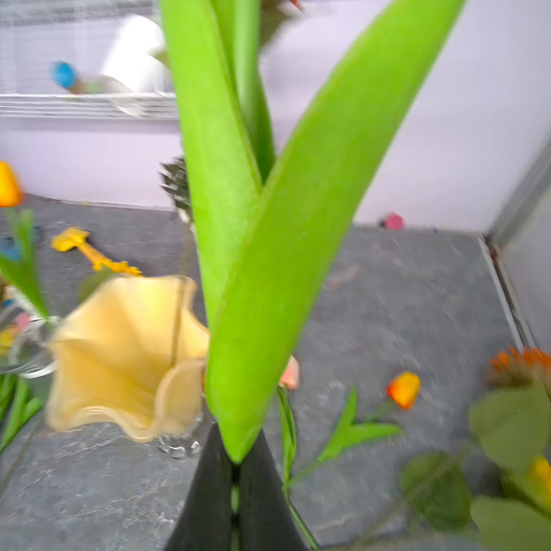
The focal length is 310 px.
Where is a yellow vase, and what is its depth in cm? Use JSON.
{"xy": [119, 383], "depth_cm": 30.9}
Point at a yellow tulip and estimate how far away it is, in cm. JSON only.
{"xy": [0, 188], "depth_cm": 30.5}
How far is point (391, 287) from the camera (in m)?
0.539
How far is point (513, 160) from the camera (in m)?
0.488
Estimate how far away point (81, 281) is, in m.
0.620
